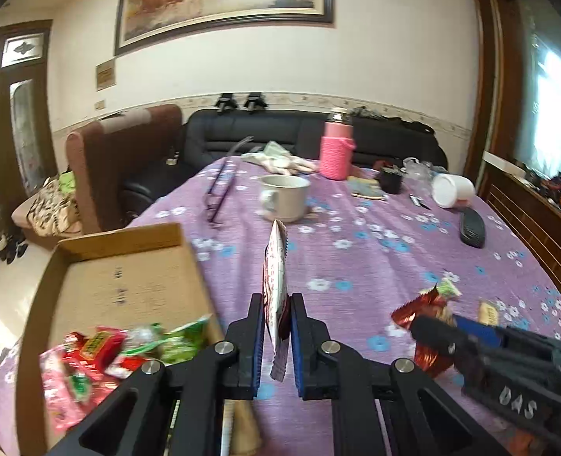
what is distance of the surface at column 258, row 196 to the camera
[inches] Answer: Looks like 19.6 inches.
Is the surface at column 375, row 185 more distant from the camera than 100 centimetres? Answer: No.
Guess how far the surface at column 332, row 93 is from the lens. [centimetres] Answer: Roughly 149.3 centimetres.
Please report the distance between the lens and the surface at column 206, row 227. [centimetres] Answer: Roughly 37.9 centimetres from the viewpoint.
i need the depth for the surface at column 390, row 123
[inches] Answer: Depth: 55.4 inches.
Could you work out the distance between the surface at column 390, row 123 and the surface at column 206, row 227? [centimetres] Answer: 152.7 centimetres
